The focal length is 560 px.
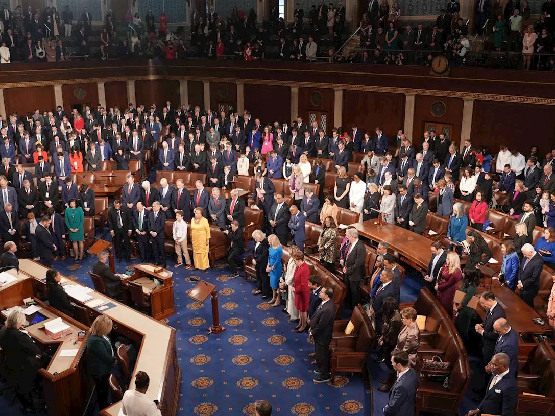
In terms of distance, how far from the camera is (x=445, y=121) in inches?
717

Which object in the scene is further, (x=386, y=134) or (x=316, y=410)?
(x=386, y=134)

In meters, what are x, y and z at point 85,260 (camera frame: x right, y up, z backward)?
(-4.31, -1.18, -12.62)

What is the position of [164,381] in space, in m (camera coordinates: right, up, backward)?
(-1.33, -2.04, -6.59)

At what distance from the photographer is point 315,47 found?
68.1 ft

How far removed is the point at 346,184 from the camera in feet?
43.1

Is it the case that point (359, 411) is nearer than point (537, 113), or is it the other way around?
point (359, 411)

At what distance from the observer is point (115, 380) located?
21.3 ft

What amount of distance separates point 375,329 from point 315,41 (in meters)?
15.1

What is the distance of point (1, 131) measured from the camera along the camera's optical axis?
18096 mm

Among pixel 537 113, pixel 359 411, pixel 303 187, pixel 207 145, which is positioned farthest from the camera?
pixel 207 145

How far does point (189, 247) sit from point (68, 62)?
1426cm

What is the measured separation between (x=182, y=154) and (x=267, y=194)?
13.5 feet

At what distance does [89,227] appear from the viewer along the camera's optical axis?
1281cm

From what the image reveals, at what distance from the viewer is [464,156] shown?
15.3 metres

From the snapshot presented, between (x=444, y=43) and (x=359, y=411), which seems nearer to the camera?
(x=359, y=411)

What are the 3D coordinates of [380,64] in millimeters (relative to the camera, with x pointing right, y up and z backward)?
(3492, 4857, -18890)

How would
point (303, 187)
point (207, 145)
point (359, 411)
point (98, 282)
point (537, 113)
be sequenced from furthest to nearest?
point (207, 145)
point (537, 113)
point (303, 187)
point (98, 282)
point (359, 411)

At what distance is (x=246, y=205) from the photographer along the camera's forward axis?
548 inches

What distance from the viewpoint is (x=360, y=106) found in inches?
796

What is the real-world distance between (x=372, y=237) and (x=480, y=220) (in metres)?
2.35

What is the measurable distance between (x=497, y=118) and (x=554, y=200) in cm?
637

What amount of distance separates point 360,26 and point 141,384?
1801cm
